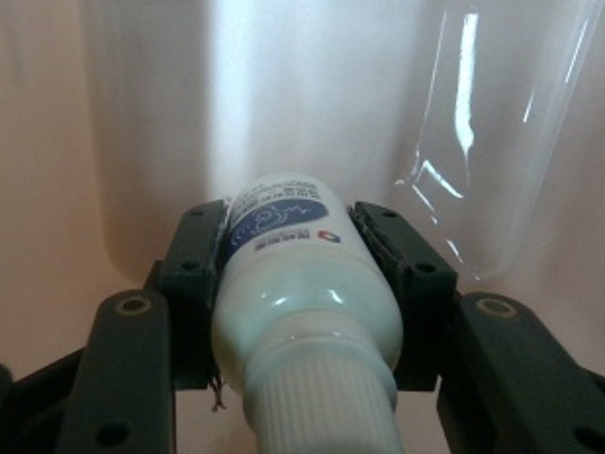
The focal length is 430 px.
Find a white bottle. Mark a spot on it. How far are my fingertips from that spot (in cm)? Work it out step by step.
Where the fingertips would meet: at (279, 243), depth ≈ 11.2 cm
White bottle: at (306, 321), depth ≈ 6.5 cm
Ahead = object depth − fingertip depth = 6.5 − 11.2 = -4.7 cm
Right of the fingertips ≈ 0.0 cm
Down from the fingertips ≈ 0.9 cm
Total distance = √(ahead² + right² + down²) = √((-4.7)² + 0.0² + 0.9²) = 4.8 cm
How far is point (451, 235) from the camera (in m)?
0.144
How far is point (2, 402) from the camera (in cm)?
5.5
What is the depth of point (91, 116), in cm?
12.9
